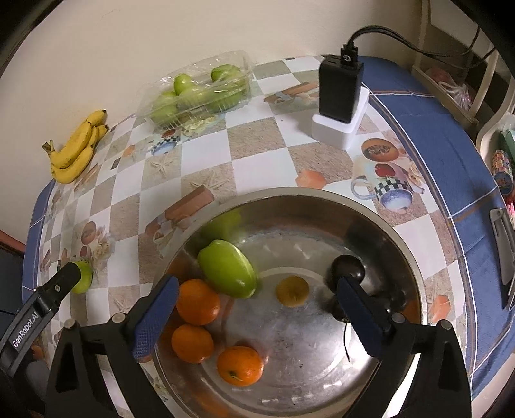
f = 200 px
[request] If someone pokes the right side of the green mango at x=227, y=268 from the camera's perspective, does it slide closer or farther with respect to the white block at x=333, y=130?
A. closer
B. farther
[reply] B.
[request] Could the gripper sweep through the whole right half of the photo and hit the part of the steel bowl at x=379, y=225?
A. yes
B. no
[reply] A.
[request] Would a gripper moving from the white block at x=333, y=130 to the green mango at x=227, y=268 need to go rightward in the frame?
A. yes
B. no
[reply] B.
